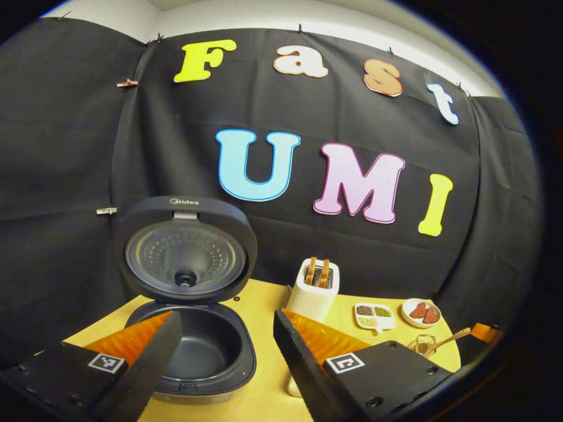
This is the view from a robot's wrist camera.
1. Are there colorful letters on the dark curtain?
Yes, there are.
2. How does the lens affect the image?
The wide fisheye lens curves the scene and leaves dark corners.
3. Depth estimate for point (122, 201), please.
76.5 centimeters
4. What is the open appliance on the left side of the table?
It is a rice cooker with its lid up.
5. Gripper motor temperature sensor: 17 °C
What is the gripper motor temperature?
The gripper motor temperature is 17 °C.
